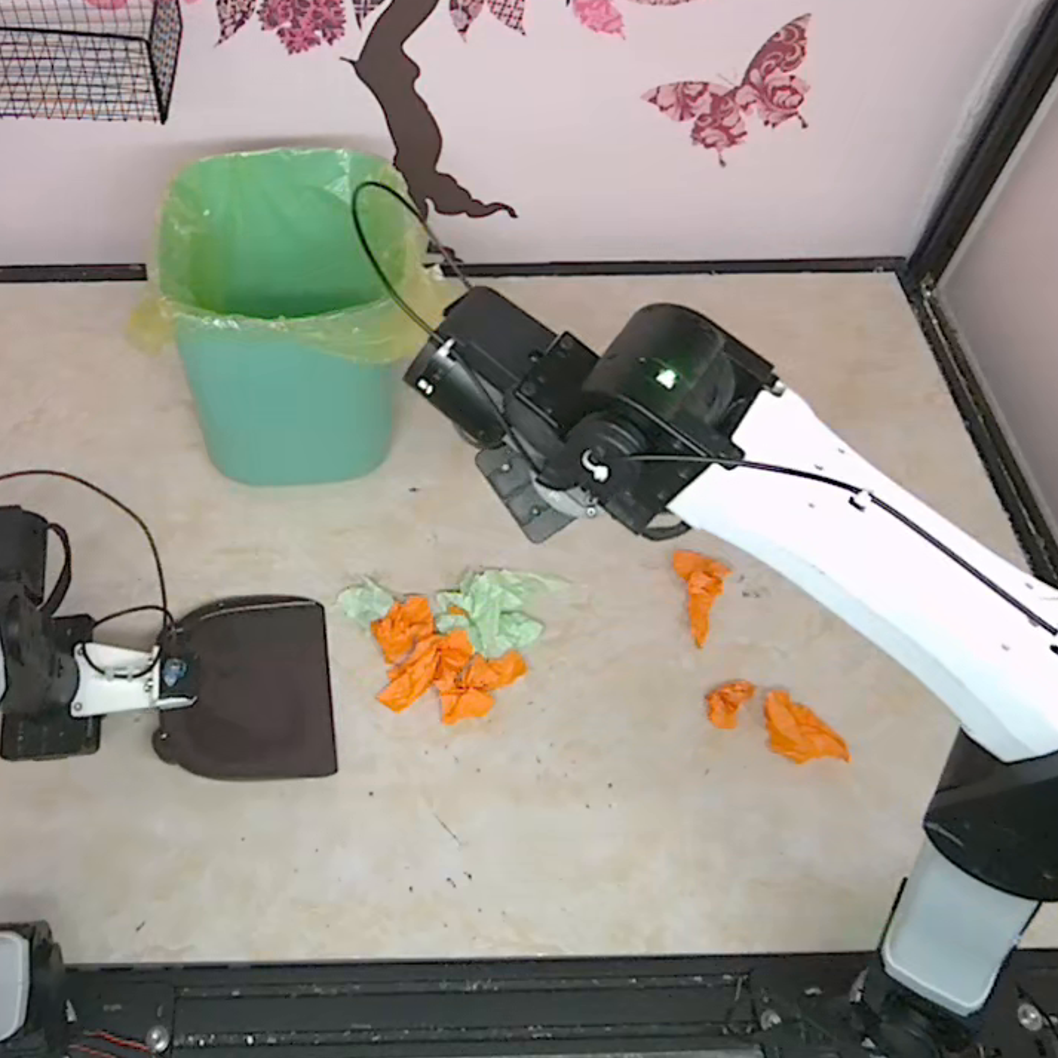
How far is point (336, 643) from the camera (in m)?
0.947
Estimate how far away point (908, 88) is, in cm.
113.5
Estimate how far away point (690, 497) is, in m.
0.468
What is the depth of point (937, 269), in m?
1.257
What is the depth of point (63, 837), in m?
0.850
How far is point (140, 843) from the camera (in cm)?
85.3
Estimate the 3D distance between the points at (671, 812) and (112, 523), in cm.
50.0
